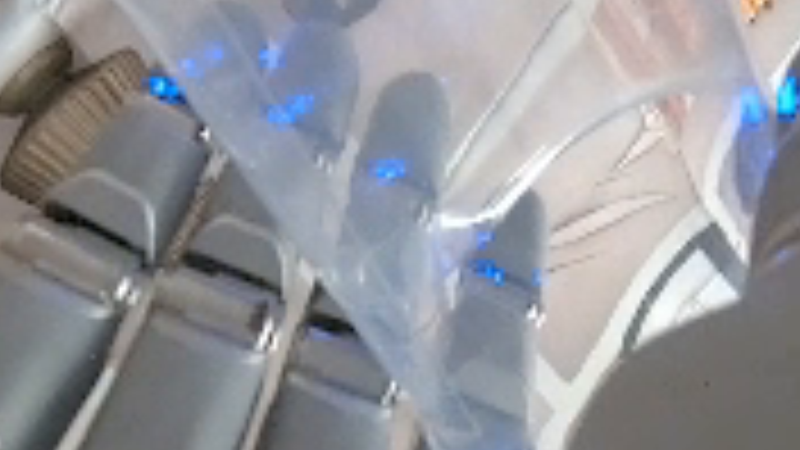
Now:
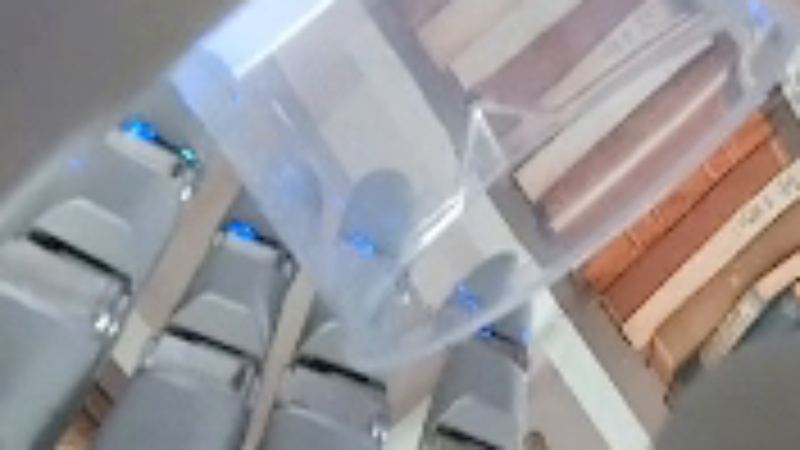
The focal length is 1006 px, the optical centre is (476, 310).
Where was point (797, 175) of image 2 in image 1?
out of view
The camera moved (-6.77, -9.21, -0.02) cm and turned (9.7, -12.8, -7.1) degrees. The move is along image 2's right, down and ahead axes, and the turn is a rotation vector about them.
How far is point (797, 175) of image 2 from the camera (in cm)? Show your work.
In image 1: out of view, so can't triangulate
Depth by eye ~ 51.7 cm
